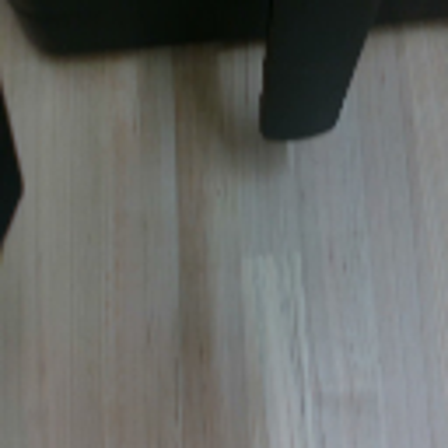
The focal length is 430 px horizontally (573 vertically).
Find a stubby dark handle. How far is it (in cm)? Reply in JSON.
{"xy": [313, 75], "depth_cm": 16.7}
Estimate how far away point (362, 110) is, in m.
0.244
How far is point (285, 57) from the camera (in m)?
0.158
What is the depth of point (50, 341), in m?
0.228
